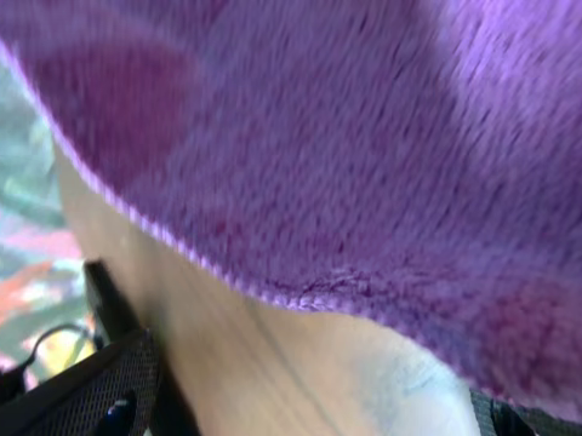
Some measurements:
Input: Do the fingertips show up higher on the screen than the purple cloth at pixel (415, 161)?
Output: no
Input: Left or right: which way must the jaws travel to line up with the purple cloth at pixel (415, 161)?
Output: right
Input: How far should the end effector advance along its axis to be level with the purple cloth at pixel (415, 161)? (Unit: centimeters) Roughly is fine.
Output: 2
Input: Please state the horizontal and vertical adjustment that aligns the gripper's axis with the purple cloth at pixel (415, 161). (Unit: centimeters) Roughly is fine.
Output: right: 2, then up: 4
